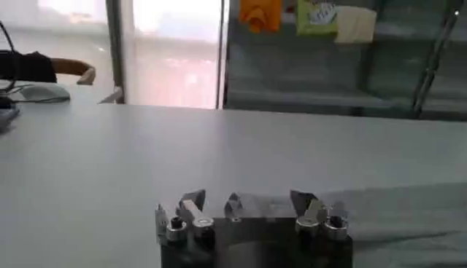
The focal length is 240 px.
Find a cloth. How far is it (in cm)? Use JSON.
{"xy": [260, 11], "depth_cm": 103.3}
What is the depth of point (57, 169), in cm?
32.6
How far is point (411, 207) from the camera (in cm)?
30.8
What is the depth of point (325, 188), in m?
0.336
